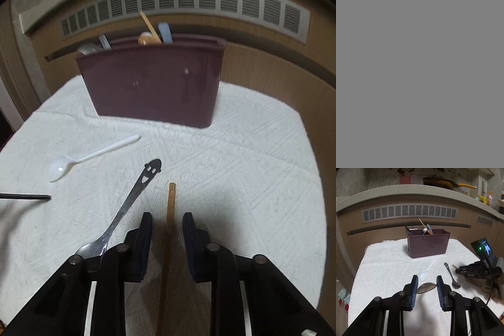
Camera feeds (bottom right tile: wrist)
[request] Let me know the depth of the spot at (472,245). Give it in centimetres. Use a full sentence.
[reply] From the lens, the spot at (472,245) is about 18.5 cm away.
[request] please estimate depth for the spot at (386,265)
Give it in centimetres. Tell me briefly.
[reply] The depth of the spot at (386,265) is 31.5 cm.
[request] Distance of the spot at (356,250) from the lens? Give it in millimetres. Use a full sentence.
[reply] Along the camera's viewing axis, the spot at (356,250) is 449 mm out.
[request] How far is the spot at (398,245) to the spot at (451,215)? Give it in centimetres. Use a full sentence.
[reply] A straight line from the spot at (398,245) to the spot at (451,215) would be 37.1 cm long.
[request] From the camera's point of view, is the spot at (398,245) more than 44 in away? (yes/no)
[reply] No.
